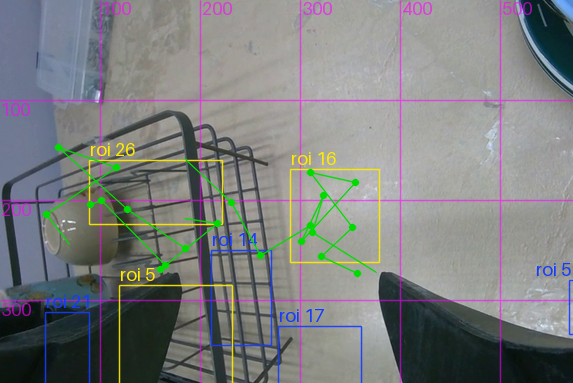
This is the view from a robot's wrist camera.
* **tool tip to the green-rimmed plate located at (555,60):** 18.6 centimetres
